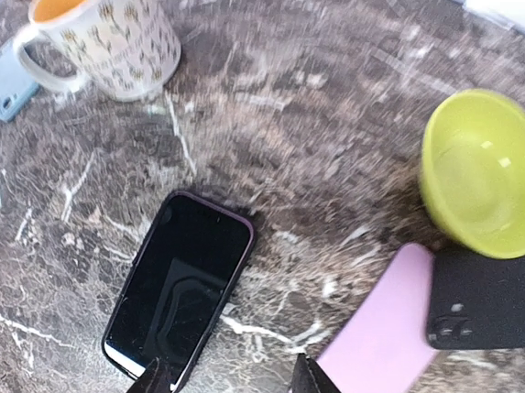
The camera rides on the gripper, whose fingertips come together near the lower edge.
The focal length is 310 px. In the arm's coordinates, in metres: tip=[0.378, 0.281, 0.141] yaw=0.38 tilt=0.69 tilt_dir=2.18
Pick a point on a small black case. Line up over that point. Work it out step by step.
Small black case: pixel (481, 305)
Spot straight below the gripper: (264, 326)
Gap right in the image: about 0.161 m
Gap up in the image: about 0.005 m
Image right, in the arm's axes = (cos(yaw), sin(yaw)) = (cos(0.38), sin(0.38)) = (0.929, 0.371)
Image up, in the arm's axes = (-sin(yaw), cos(yaw)) = (-0.371, 0.929)
Move = gap right * image right + gap up * image up = 0.161 * (0.929, 0.371) + 0.005 * (-0.371, 0.929) = (0.148, 0.064) m
Goal = tip + move = (0.378, 0.281) + (0.148, 0.064) = (0.526, 0.345) m
Length of the move = sqrt(0.148^2 + 0.064^2) = 0.161 m
Already lined up (within 0.02 m)? 0.161 >= 0.02, so no
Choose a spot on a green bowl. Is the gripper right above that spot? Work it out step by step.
Green bowl: pixel (476, 155)
Spot straight below the gripper: (264, 326)
Gap right in the image: about 0.170 m
Gap up in the image: about 0.116 m
Image right, in the arm's axes = (cos(yaw), sin(yaw)) = (cos(0.38), sin(0.38)) = (0.929, 0.371)
Image up, in the arm's axes = (-sin(yaw), cos(yaw)) = (-0.371, 0.929)
Move = gap right * image right + gap up * image up = 0.170 * (0.929, 0.371) + 0.116 * (-0.371, 0.929) = (0.115, 0.171) m
Goal = tip + move = (0.378, 0.281) + (0.115, 0.171) = (0.493, 0.452) m
Length of the move = sqrt(0.115^2 + 0.171^2) = 0.206 m
Lined up (within 0.02 m)? 0.206 >= 0.02, so no
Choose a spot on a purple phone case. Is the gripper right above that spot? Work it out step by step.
Purple phone case: pixel (379, 354)
Spot straight below the gripper: (264, 326)
Gap right in the image: about 0.081 m
Gap up in the image: about -0.021 m
Image right, in the arm's axes = (cos(yaw), sin(yaw)) = (cos(0.38), sin(0.38)) = (0.929, 0.371)
Image up, in the arm's axes = (-sin(yaw), cos(yaw)) = (-0.371, 0.929)
Move = gap right * image right + gap up * image up = 0.081 * (0.929, 0.371) + (-0.021) * (-0.371, 0.929) = (0.083, 0.011) m
Goal = tip + move = (0.378, 0.281) + (0.083, 0.011) = (0.461, 0.292) m
Length of the move = sqrt(0.083^2 + 0.011^2) = 0.084 m
Lined up (within 0.02 m)? 0.084 >= 0.02, so no
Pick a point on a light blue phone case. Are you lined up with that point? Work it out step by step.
Light blue phone case: pixel (11, 85)
Spot straight below the gripper: (264, 326)
Gap right in the image: about -0.321 m
Gap up in the image: about 0.272 m
Image right, in the arm's axes = (cos(yaw), sin(yaw)) = (cos(0.38), sin(0.38)) = (0.929, 0.371)
Image up, in the arm's axes = (-sin(yaw), cos(yaw)) = (-0.371, 0.929)
Move = gap right * image right + gap up * image up = -0.321 * (0.929, 0.371) + 0.272 * (-0.371, 0.929) = (-0.399, 0.134) m
Goal = tip + move = (0.378, 0.281) + (-0.399, 0.134) = (-0.021, 0.415) m
Length of the move = sqrt((-0.399)^2 + 0.134^2) = 0.421 m
Lined up (within 0.02 m)? 0.421 >= 0.02, so no
